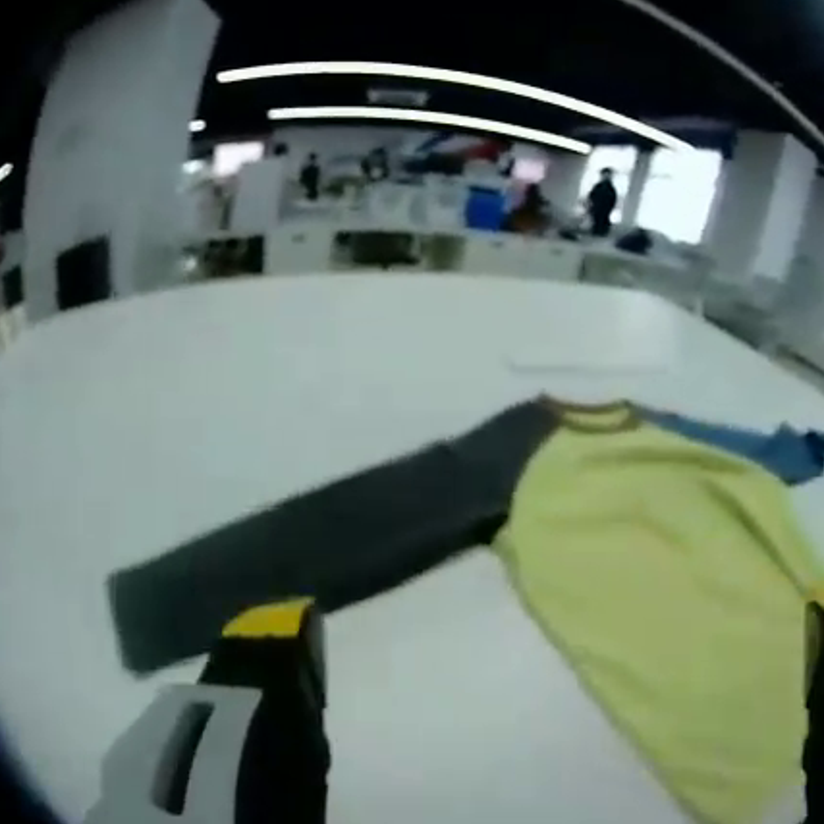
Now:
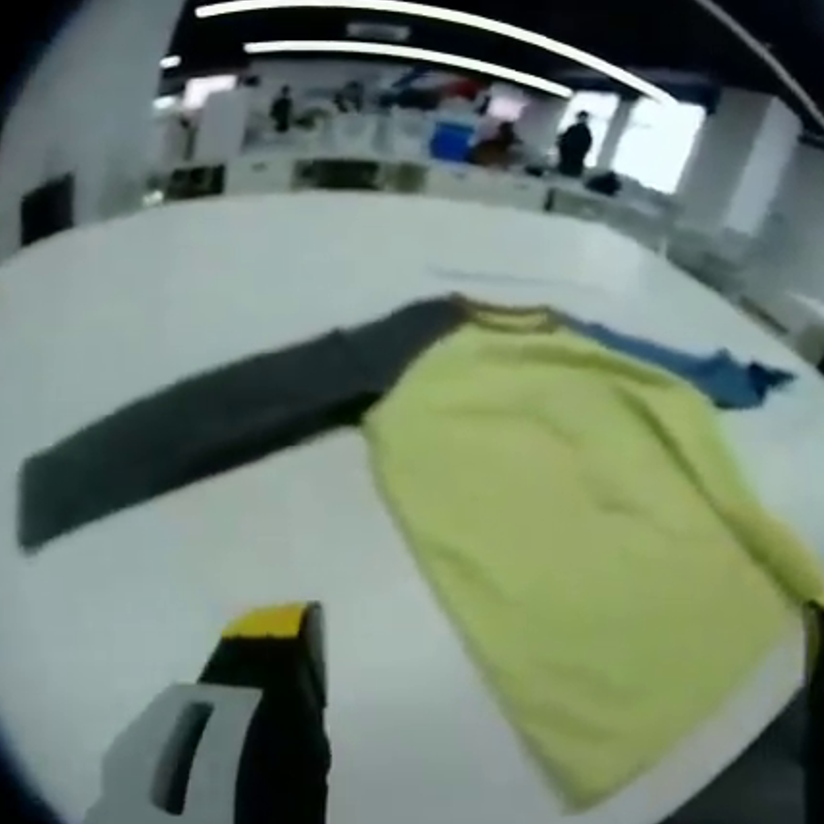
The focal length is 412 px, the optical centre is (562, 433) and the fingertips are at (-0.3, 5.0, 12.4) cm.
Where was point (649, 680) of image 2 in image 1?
[762, 739]
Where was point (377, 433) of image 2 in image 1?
[513, 553]
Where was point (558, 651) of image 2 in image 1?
[693, 726]
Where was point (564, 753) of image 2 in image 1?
[710, 807]
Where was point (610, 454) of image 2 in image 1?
[706, 547]
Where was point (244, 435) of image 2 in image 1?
[378, 558]
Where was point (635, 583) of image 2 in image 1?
[742, 662]
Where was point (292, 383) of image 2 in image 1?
[415, 503]
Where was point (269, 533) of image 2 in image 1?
[428, 657]
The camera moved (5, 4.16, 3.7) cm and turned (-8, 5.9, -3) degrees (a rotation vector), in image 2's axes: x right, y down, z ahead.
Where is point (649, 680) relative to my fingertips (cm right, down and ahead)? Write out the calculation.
In image 1: (762, 739)
Lens distortion: too large to triangulate
Depth ≈ 17.7 cm
Right of the camera ≈ 4.4 cm
Down from the camera ≈ 12.5 cm
Offset = (right, down, depth) - fingertips = (4.4, 12.5, 17.7) - (-0.3, 5.0, 12.4) = (4.7, 7.5, 5.3) cm
Between the fingers? no
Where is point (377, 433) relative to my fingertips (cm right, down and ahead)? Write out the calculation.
In image 1: (513, 553)
Lens distortion: too large to triangulate
Depth ≈ 24.3 cm
Right of the camera ≈ -11.7 cm
Down from the camera ≈ 0.0 cm
Offset = (right, down, depth) - fingertips = (-11.7, 0.0, 24.3) - (-0.3, 5.0, 12.4) = (-11.4, -5.0, 11.9) cm
Between the fingers? no
